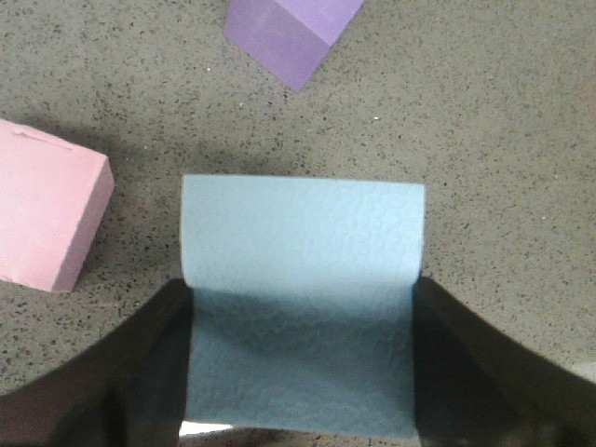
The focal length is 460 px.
[INFO] pixel (241, 250) camera distance: 10.9 cm
[INFO] depth at pixel (427, 381): 9.9 cm
[INFO] measured depth of pixel (315, 294): 10.9 cm
